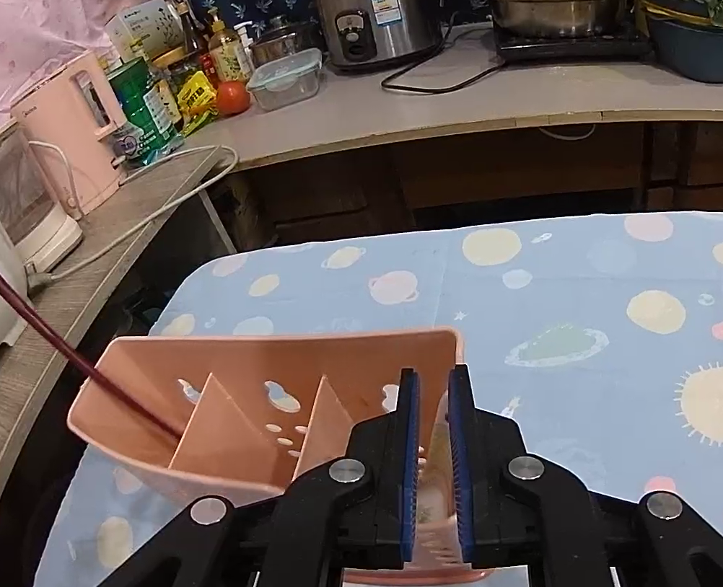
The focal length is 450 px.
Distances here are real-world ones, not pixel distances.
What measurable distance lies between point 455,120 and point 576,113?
6.36 inches

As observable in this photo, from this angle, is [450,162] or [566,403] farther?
[450,162]

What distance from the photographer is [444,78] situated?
0.688 m

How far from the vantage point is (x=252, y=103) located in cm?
89.6

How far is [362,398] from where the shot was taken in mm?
189

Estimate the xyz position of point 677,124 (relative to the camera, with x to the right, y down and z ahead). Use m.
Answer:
(0.506, -0.277, 0.556)

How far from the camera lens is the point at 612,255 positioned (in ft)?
1.110

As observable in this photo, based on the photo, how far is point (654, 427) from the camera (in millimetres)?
224

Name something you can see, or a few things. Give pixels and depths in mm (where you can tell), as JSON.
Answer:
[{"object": "dark red chopstick", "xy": [33, 322]}, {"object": "blue planet-print table", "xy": [646, 337], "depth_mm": 271}, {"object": "pink perforated utensil basket", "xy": [257, 409], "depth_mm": 219}, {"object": "pale utensil", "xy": [434, 459]}]

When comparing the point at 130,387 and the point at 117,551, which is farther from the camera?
the point at 117,551

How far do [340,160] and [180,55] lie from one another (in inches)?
23.28

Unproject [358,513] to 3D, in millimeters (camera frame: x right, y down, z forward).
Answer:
(-2, 37, 70)

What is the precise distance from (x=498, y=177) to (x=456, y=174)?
0.227 feet

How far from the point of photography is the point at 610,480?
8.37 inches

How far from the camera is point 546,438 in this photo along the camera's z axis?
24.9cm

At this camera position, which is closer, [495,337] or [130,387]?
[130,387]

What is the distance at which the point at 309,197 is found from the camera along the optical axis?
82.8cm

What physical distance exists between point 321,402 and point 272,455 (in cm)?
8.2
